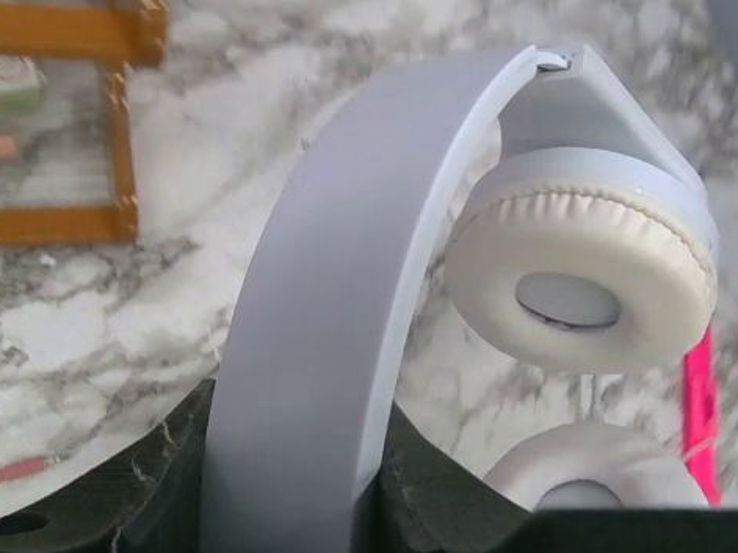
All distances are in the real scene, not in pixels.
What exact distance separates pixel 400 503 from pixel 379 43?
0.480 meters

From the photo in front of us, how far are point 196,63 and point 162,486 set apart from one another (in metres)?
0.414

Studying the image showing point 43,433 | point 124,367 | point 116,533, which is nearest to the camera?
point 116,533

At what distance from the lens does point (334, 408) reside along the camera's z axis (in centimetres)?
9.8

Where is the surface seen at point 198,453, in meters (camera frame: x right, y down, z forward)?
(-0.027, 0.028, 0.104)

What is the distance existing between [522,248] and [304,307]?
0.098 meters

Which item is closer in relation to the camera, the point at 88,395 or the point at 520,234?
the point at 520,234

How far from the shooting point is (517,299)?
0.207 m

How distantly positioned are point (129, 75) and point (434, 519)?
16.48 inches

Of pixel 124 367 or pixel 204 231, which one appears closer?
pixel 124 367

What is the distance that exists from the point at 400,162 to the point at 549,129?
0.077 m

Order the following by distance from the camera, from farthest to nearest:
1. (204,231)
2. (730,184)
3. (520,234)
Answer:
(730,184) → (204,231) → (520,234)

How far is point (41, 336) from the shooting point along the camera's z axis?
376mm

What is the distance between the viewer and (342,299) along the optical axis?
0.104m

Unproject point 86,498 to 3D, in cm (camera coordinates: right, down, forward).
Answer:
(-3.4, 2.6, 7.7)

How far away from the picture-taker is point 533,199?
0.182 metres

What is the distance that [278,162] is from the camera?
1.512 feet

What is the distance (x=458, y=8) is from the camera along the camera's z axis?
21.79 inches

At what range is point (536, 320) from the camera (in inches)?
8.25

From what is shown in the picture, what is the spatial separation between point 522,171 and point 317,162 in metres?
0.078

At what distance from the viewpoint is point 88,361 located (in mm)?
384

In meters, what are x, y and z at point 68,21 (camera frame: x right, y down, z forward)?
(-0.117, -0.099, 0.259)
